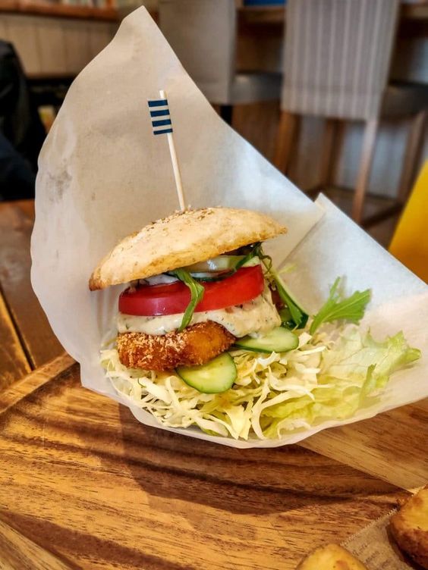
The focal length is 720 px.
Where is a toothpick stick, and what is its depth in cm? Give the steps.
Location: (174, 164)
Opposite edges: (162, 89), (182, 211)
Size in pixels = √((182 − 162)² + (211 − 89)²) = 124 px
Actual size ≈ 6.9 cm
Distance from the camera = focal length × actual size / size in pixels = 720 × 6.9 / 124 = 40.1 cm
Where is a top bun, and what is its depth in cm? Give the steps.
Location: (182, 242)
Opposite edges: (92, 273), (272, 218)
Size in pixels = √((272 − 92)² + (273 − 218)²) = 188 px
Actual size ≈ 9.4 cm
Distance from the camera = focal length × actual size / size in pixels = 720 × 9.4 / 188 = 36.0 cm
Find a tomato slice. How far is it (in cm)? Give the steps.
Location: (181, 294)
Opposite edges: (119, 306), (263, 283)
Size in pixels = √((263 − 119)² + (306 − 283)²) = 146 px
Actual size ≈ 7.6 cm
Distance from the camera = focal length × actual size / size in pixels = 720 × 7.6 / 146 = 37.5 cm
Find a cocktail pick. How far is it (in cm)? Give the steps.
Location: (167, 129)
Opposite edges: (159, 91), (184, 209)
Size in pixels = √((184 − 159)² + (209 − 91)²) = 121 px
Actual size ≈ 6.7 cm
Distance from the camera = focal length × actual size / size in pixels = 720 × 6.7 / 121 = 39.9 cm
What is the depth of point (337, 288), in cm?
44.2
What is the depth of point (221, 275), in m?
0.382
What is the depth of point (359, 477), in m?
0.336
